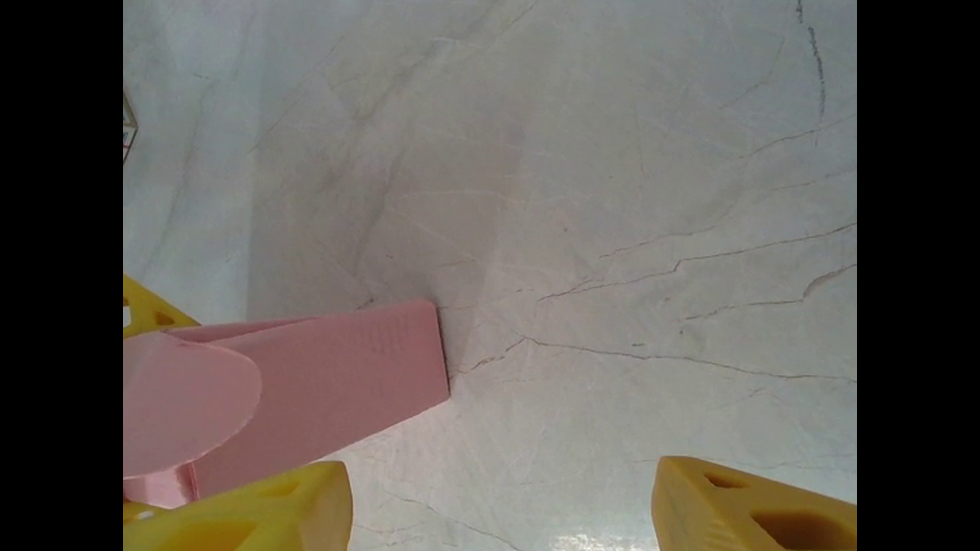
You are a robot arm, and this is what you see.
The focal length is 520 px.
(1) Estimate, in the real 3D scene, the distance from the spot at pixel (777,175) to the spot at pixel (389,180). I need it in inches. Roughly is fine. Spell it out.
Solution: six inches
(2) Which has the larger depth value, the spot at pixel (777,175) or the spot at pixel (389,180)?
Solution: the spot at pixel (389,180)
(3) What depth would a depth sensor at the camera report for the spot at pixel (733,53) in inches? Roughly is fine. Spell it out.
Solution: six inches
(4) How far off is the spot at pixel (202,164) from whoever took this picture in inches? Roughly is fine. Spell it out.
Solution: thirteen inches
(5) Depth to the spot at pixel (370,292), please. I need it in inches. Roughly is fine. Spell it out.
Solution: nine inches
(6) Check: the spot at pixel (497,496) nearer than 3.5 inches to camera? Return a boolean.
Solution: false
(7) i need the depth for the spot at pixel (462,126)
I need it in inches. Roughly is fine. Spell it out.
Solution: eight inches
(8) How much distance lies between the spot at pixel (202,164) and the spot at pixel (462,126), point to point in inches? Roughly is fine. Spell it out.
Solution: eight inches
